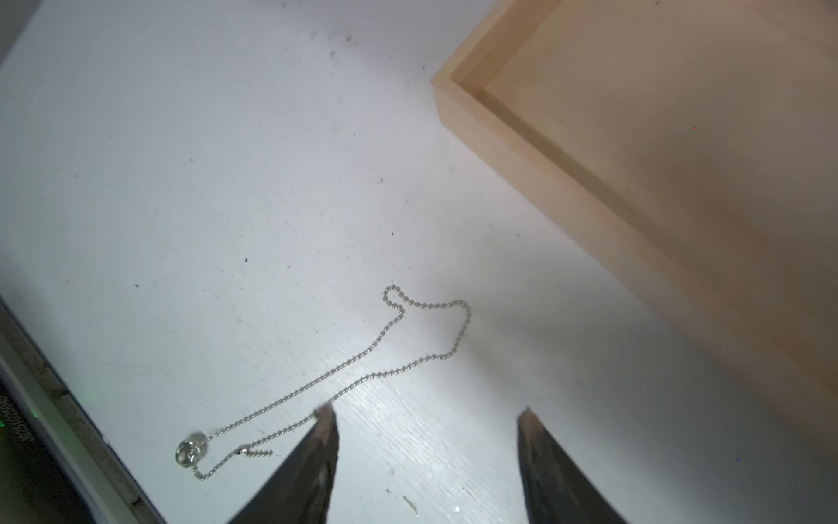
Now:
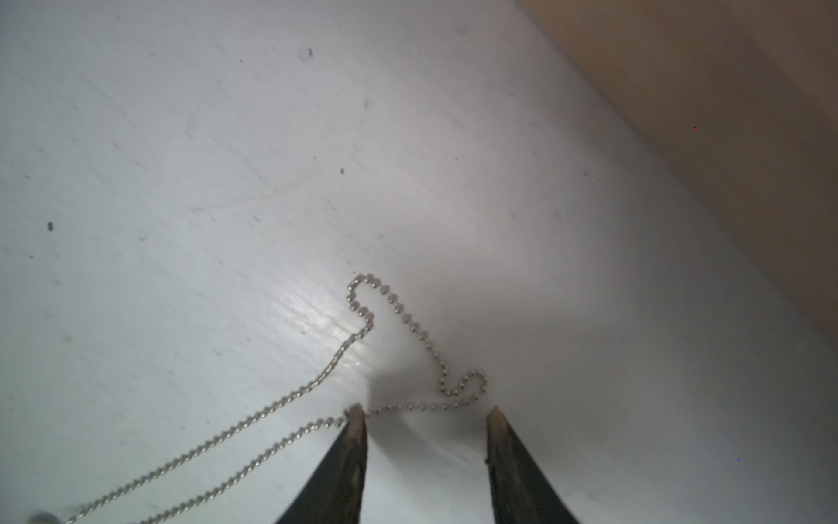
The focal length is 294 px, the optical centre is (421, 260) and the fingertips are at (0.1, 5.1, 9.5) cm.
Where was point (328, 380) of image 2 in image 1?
[376, 349]
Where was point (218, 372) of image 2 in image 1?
[315, 343]
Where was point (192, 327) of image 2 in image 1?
[305, 315]
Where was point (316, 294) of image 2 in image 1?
[373, 297]
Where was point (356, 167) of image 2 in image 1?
[399, 231]
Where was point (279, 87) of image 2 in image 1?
[365, 194]
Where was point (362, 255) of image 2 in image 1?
[399, 277]
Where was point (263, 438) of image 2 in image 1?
[333, 386]
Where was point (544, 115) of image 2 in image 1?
[495, 206]
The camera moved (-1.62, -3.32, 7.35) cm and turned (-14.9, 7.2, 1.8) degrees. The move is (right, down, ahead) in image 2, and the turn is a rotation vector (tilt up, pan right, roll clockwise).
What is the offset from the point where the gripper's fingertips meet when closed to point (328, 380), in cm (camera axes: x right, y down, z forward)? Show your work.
In image 1: (376, 349)
Lens distortion: small
Without the rotation = (376, 349) rotated by (14.9, -7.2, -1.8) degrees = (342, 273)
Parallax in y = 273 - 380 = -107 px
Pixels from centre = 273 - 260 = 13 px
Depth = (focal length × move down - pixels from centre × move ahead) / parallax = (294 × (-3.32) - 13 × 7.35) / (-107) = (-976.08 - 95.55) / (-107) = -1071.63 / (-107) = 10.0 cm
Right of the camera ≈ -3.2 cm
Down from the camera ≈ 3.8 cm
From the fingertips = (right, down, depth) - fingertips = (-3.2, 3.8, 10.0) - (0.1, 5.1, 9.5) = (-3.3, -1.3, 0.5) cm
Between the fingers? maybe
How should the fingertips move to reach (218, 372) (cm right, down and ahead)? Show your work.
In image 1: (315, 343)
Lens distortion: small
Without the rotation = (315, 343) rotated by (14.9, -7.2, -1.8) degrees = (278, 270)
Parallax in y = 270 - 372 = -102 px
Pixels from centre = 270 - 260 = 10 px
Depth = (focal length × move down - pixels from centre × move ahead) / parallax = (294 × (-3.32) - 10 × 7.35) / (-102) = (-976.08 - 73.5) / (-102) = -1049.58 / (-102) = 10.3 cm
Right of the camera ≈ -7.1 cm
Down from the camera ≈ 3.7 cm
From the fingertips = (right, down, depth) - fingertips = (-7.1, 3.7, 10.3) - (0.1, 5.1, 9.5) = (-7.2, -1.4, 0.8) cm
Between the fingers? no
